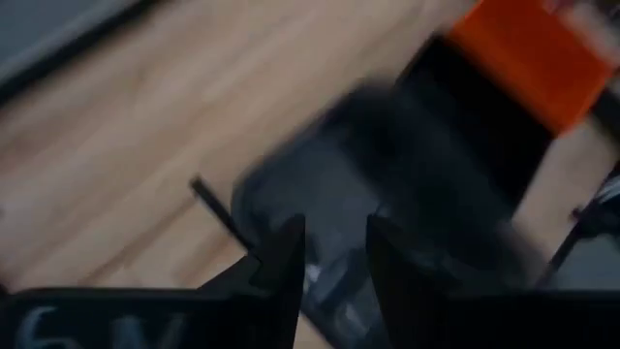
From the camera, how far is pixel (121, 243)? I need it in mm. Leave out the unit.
387

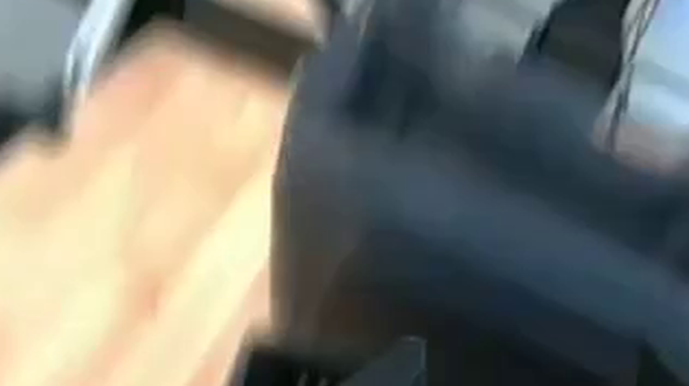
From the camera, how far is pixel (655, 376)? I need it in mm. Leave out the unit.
94

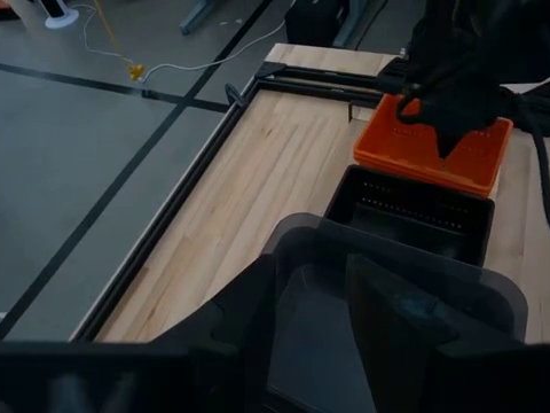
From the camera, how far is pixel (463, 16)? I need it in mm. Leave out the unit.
318

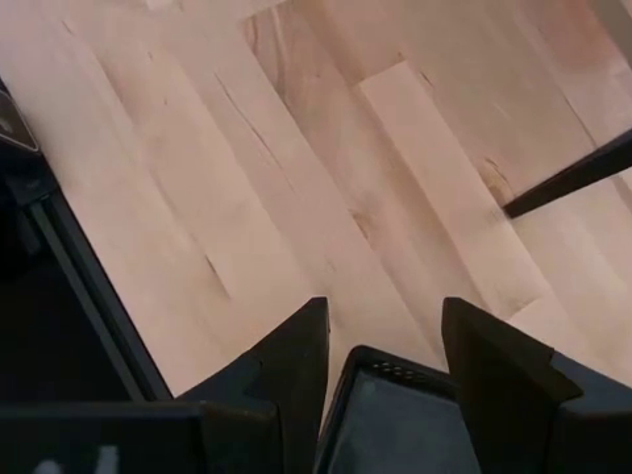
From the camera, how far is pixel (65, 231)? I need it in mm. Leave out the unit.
278

